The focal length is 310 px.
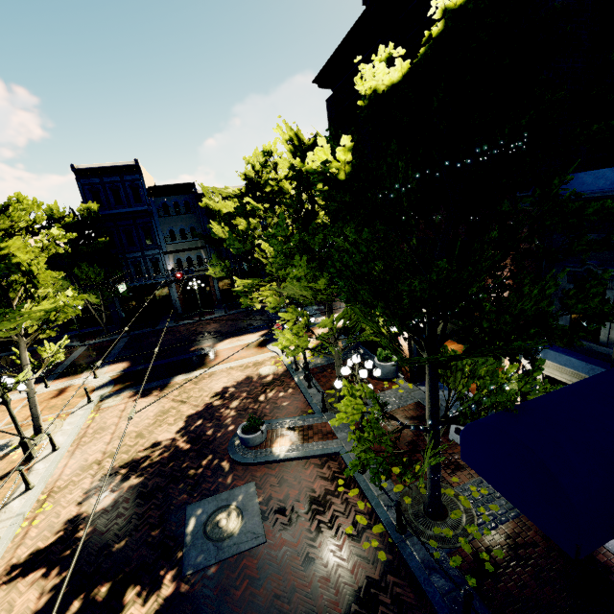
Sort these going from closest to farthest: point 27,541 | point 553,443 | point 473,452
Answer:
point 553,443, point 473,452, point 27,541

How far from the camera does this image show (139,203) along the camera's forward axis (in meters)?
28.5

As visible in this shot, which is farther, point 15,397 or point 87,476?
point 15,397

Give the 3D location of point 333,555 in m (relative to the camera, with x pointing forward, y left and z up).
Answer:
(7.32, -0.63, -5.94)

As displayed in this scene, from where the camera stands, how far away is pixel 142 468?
1096 centimetres

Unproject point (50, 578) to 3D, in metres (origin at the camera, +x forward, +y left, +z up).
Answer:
(7.69, 6.43, -6.81)

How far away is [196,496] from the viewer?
9.50 metres

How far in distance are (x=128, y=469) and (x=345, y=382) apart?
31.0ft

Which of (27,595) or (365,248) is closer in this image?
(365,248)

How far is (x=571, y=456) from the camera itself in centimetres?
416

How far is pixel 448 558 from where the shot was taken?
6.82m

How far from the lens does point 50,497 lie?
33.6 ft

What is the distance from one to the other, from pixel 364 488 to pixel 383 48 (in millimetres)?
10353

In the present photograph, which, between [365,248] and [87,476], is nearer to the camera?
[365,248]

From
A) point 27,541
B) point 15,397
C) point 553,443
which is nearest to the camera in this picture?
point 553,443

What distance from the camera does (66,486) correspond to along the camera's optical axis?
10.6 m

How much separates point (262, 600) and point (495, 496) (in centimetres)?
623

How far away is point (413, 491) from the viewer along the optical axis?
27.9 ft

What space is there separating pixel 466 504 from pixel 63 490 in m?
12.7

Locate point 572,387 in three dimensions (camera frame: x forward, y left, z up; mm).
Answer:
(5488, -4742, -1432)

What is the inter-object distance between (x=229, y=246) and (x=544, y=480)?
1416 centimetres

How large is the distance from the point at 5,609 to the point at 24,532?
2.34 m

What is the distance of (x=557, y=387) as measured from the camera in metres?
6.17
